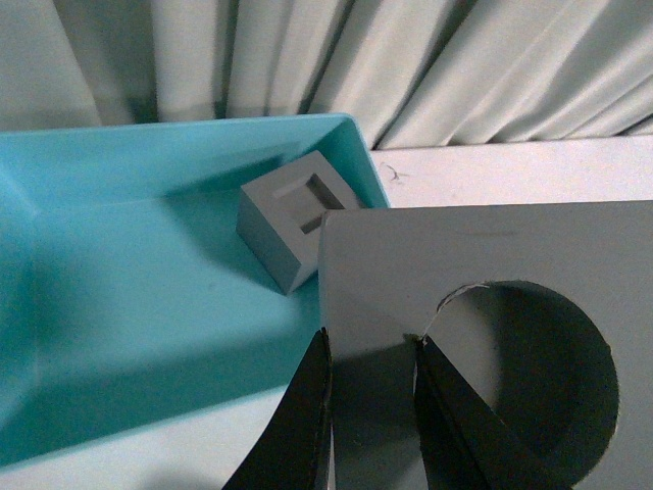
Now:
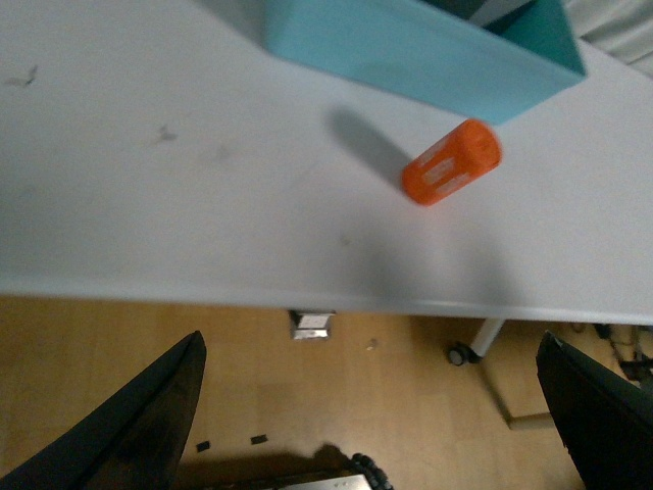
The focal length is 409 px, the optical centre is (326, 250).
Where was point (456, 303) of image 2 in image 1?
out of view
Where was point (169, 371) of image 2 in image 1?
on the gripper
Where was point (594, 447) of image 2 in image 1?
on the gripper
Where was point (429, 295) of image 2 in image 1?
out of view
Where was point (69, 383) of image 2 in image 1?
out of view
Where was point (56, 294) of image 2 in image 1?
out of view
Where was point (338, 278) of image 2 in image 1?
out of view
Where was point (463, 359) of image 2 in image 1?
out of view
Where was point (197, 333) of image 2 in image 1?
on the gripper
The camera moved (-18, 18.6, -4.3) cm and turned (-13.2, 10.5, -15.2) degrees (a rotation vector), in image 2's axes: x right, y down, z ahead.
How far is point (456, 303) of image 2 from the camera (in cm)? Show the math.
Match in image 1: out of view, so can't triangulate
Depth by eye ≈ 36.9 cm
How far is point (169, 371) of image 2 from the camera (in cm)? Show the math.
Match in image 1: it moves with the camera, so can't triangulate
Depth by eye ≈ 8.2 cm
